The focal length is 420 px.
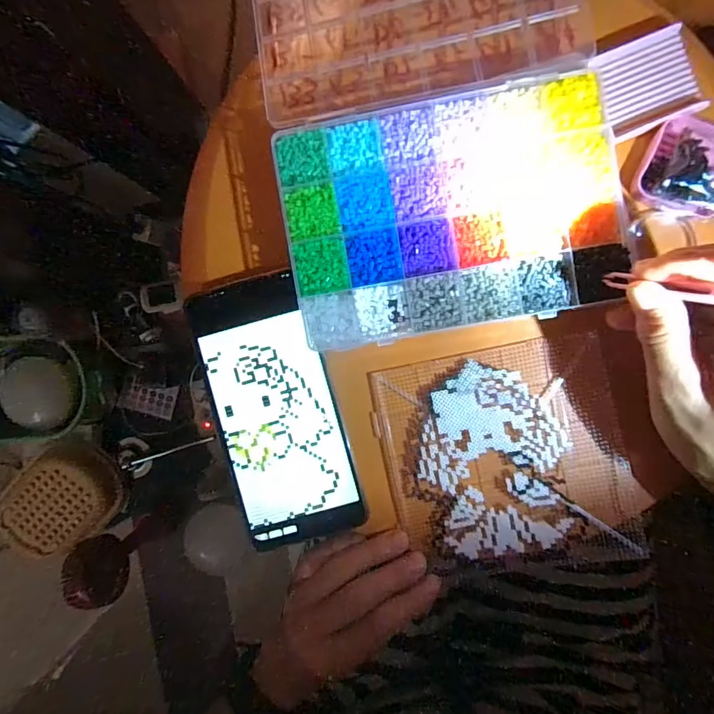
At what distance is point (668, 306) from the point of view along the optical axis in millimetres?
200

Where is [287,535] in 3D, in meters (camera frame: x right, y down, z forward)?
(-0.043, 0.112, 0.262)

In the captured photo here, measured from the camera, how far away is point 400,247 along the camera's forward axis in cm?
24.5

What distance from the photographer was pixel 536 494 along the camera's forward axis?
0.258 metres

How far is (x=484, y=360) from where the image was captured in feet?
0.875

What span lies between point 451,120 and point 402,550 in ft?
0.852

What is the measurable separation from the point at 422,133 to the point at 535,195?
7.4cm

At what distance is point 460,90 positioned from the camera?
24.1cm

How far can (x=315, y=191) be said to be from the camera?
245 mm

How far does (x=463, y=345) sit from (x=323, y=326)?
9.1 centimetres

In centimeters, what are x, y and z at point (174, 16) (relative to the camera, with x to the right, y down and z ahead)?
(-28.4, -53.1, 65.3)

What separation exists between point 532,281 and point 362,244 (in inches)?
3.95

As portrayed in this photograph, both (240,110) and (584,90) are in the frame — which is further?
(240,110)

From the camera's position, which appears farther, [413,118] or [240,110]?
[240,110]

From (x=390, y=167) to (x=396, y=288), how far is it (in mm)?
70

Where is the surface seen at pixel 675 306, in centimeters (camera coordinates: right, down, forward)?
(15.2, -2.4, 20.0)

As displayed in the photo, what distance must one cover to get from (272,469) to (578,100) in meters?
0.279

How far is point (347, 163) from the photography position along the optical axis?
0.244m

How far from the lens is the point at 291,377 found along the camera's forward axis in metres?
0.261

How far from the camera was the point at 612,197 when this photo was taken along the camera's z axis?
235 millimetres

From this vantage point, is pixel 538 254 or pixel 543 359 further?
pixel 543 359
